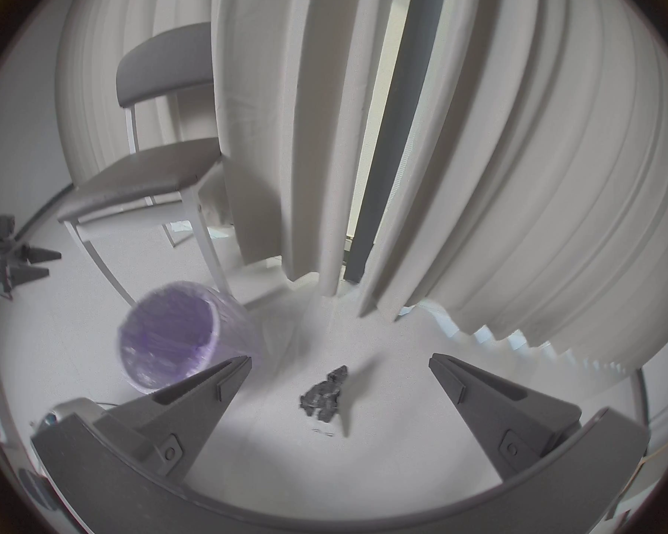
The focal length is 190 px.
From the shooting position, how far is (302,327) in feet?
1.923

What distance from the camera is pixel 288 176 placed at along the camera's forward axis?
397 mm

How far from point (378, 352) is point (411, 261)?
1.009ft

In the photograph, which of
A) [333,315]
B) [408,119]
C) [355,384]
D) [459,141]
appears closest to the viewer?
[459,141]

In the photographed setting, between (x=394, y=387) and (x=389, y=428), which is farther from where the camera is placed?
(x=394, y=387)

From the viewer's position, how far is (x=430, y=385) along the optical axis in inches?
19.58

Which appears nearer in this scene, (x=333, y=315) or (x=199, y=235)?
(x=199, y=235)

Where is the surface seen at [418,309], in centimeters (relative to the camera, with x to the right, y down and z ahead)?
(32.1, 16.1, 69.0)

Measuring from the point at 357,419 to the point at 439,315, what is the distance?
481mm

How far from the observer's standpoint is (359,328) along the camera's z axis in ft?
2.011

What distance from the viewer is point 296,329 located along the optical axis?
1.899 feet

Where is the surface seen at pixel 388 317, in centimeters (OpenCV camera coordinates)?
(17.5, 16.2, 59.7)

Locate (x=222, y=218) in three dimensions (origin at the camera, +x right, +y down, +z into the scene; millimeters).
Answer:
(-499, -213, 774)

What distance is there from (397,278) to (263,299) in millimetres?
435

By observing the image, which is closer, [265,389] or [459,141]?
[459,141]

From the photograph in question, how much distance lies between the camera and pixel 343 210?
39.3cm

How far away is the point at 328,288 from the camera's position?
59.7cm

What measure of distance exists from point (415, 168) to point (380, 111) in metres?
0.234

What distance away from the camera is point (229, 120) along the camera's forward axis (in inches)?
13.65

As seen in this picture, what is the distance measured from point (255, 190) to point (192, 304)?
1.125 ft

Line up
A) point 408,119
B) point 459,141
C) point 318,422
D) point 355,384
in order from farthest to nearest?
point 355,384 > point 318,422 > point 408,119 > point 459,141

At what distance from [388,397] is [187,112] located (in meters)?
1.108

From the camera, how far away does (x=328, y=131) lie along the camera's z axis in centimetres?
35.3
